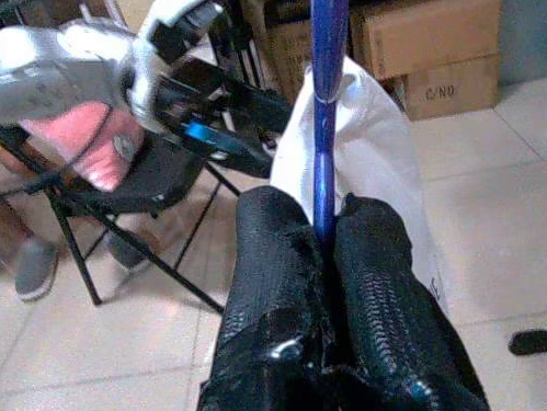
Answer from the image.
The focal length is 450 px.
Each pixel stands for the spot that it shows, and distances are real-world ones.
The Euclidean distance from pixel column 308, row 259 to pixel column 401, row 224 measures 0.03 m.
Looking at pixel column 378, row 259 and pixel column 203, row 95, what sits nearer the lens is pixel column 378, row 259.
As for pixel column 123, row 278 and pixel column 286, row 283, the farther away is pixel column 123, row 278.
